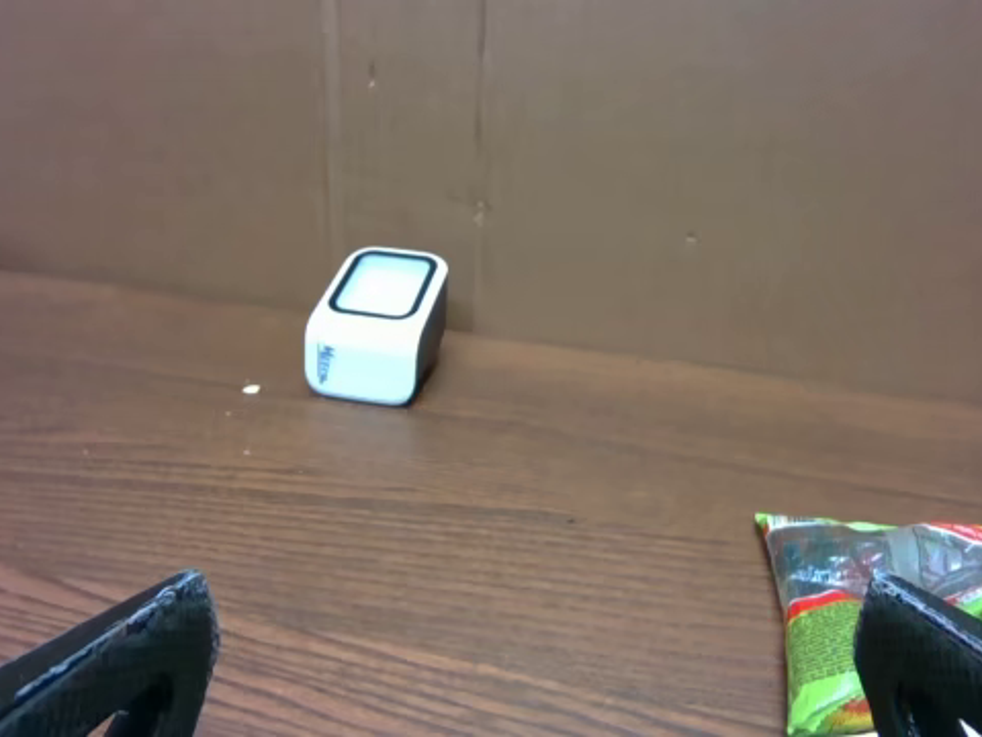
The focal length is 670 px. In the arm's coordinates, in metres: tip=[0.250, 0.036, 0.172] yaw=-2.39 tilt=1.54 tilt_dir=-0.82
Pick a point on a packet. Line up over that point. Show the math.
Packet: pixel (968, 561)
Spot straight below the gripper: below the image
Offset right in the image ≈ 0.226 m
Offset up in the image ≈ 0.182 m
Image right, in the arm's axes = (cos(yaw), sin(yaw)) = (cos(-2.39), sin(-2.39)) = (-0.731, -0.683)
Image up, in the arm's axes = (-sin(yaw), cos(yaw)) = (0.683, -0.731)
Move = offset right × image right + offset up × image up = 0.226 × (-0.731, -0.683) + 0.182 × (0.683, -0.731) = (-0.041, -0.287) m
Target = tip + move = (0.250, 0.036) + (-0.041, -0.287) = (0.209, -0.251) m
Length of the move = √((-0.041)² + (-0.287)²) = 0.290 m
Already lined up (within 0.02 m)? 0.290 ≥ 0.02, so no
